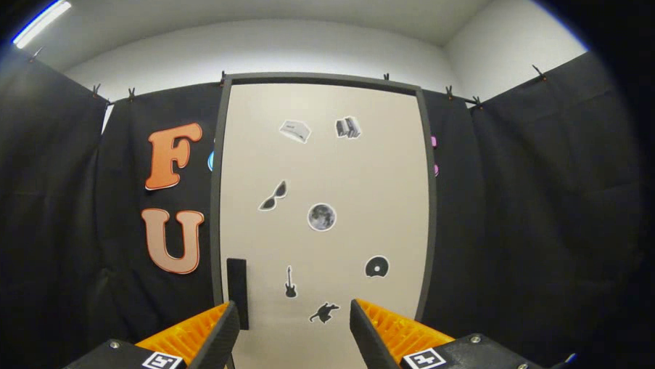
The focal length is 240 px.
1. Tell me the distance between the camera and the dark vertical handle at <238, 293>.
Seen from the camera, the dark vertical handle at <238, 293> lies at a depth of 300 mm.
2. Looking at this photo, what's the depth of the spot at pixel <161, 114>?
The picture puts the spot at pixel <161, 114> at a depth of 858 mm.
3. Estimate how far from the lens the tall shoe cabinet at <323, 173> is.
From the viewpoint of this photo, the tall shoe cabinet at <323, 173> is 355 mm away.
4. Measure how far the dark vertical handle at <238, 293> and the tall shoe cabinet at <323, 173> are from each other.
The tall shoe cabinet at <323, 173> lies at a distance from the dark vertical handle at <238, 293> of about 243 mm.
